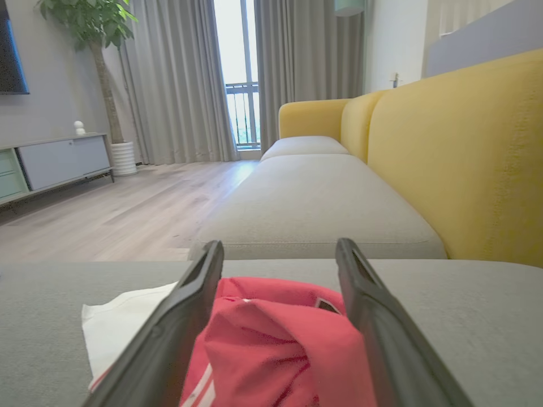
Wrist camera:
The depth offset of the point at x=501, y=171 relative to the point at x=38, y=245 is -102.8 centimetres.
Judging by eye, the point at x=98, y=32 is 283.9 centimetres from the camera.
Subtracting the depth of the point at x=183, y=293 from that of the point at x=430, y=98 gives 67.9 centimetres.
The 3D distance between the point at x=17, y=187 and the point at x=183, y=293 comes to 258.0 centimetres.
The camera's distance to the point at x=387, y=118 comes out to 115.7 centimetres.
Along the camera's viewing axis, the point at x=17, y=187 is 195.3 centimetres out.
